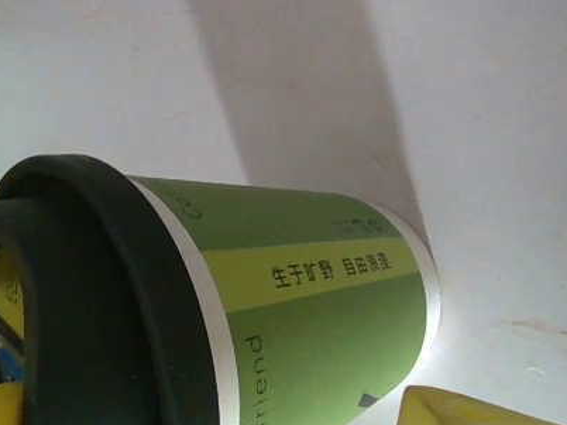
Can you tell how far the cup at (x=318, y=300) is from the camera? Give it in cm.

12.1 cm

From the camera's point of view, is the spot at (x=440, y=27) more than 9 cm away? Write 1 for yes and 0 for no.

1

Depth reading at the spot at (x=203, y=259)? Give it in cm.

10.0 cm

